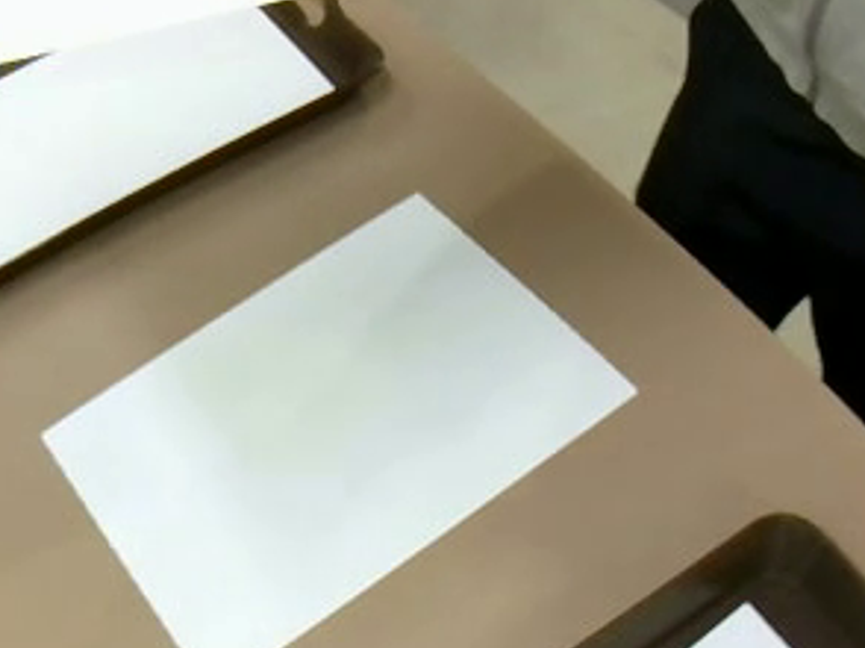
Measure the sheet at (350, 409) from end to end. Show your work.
Physical span: about 29.2 cm
Opposite edges: (128, 565), (523, 288)
Span in the image = sqrt((523 - 128)^2 + (565 - 288)^2) = 482 px
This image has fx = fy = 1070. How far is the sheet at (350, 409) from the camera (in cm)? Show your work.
Distance = focal length * physical span / span in the image = 1070 * 29.2 / 482 = 64.8 cm
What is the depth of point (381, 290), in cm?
66.1
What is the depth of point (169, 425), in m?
0.638
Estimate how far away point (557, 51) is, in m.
2.036
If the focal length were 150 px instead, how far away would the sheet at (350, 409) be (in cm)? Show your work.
Distance = focal length * physical span / span in the image = 150 * 29.2 / 482 = 9.1 cm
